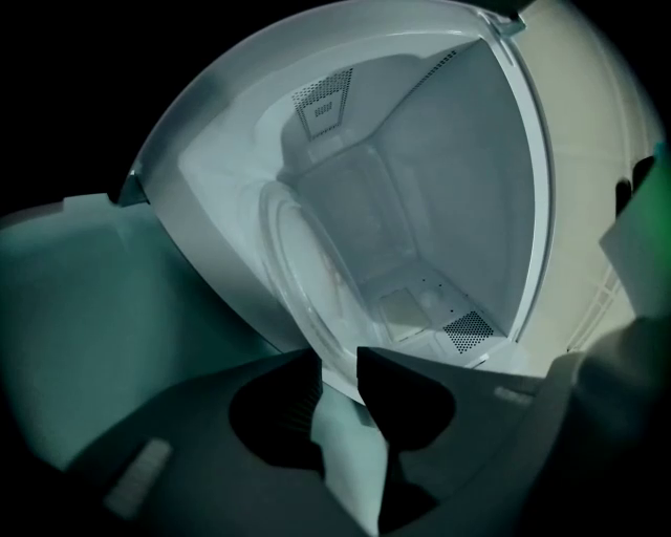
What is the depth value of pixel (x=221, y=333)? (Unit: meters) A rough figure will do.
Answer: 0.08 meters
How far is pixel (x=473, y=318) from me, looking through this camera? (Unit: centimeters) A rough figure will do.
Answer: 18 centimeters
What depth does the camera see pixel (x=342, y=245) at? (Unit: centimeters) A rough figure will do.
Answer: 34 centimeters
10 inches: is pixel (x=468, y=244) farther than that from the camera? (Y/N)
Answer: N
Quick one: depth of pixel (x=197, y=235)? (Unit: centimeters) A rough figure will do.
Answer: 6 centimeters
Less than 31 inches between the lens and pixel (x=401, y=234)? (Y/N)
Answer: Y
